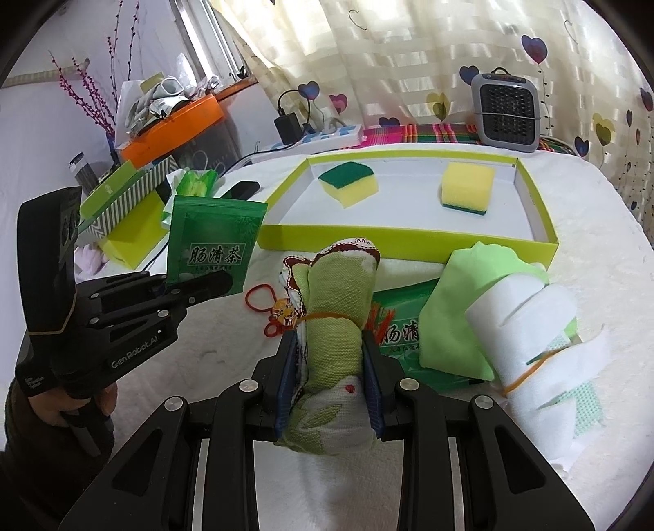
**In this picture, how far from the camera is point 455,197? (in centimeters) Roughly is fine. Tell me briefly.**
The depth of point 455,197 is 20 cm.

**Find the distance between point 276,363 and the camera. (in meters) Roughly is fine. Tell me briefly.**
From the viewpoint of this photo, point 276,363 is 0.09 m away.

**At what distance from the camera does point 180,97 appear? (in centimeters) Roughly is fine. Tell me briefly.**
The estimated depth of point 180,97 from the camera is 42 cm.

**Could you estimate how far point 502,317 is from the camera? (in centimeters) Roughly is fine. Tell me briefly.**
Point 502,317 sits 9 cm from the camera.

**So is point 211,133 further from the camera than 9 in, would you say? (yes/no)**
yes

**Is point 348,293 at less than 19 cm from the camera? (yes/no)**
yes

